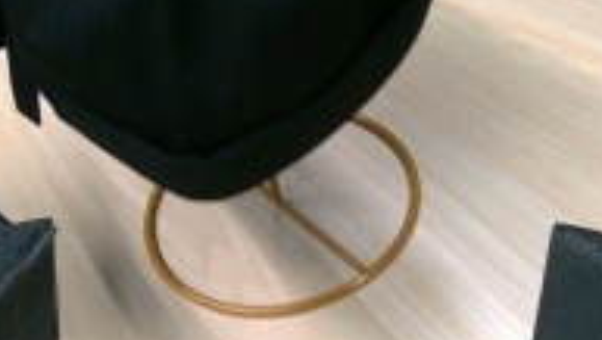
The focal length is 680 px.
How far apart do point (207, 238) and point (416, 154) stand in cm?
13.0

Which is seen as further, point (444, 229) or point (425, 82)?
point (425, 82)

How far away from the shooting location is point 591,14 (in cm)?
46.7

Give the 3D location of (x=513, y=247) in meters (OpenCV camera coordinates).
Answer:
(0.104, 0.039, 0.346)

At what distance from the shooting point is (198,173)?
0.233 metres

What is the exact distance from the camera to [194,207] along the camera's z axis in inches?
15.90

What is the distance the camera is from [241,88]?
8.64 inches

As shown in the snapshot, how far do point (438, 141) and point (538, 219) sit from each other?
3.06 inches

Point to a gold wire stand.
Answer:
(316, 229)

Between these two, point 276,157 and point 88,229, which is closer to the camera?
point 276,157

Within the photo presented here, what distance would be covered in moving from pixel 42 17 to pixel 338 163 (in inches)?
8.67

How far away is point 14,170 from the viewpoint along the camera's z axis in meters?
0.462

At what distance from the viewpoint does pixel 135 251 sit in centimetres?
38.8

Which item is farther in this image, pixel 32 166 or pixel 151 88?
pixel 32 166

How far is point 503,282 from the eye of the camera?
332 mm

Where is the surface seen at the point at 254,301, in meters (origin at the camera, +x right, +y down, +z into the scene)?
(-0.025, 0.068, 0.348)

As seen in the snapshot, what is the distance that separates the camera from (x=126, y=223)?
0.404 meters

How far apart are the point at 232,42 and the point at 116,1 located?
0.038 m
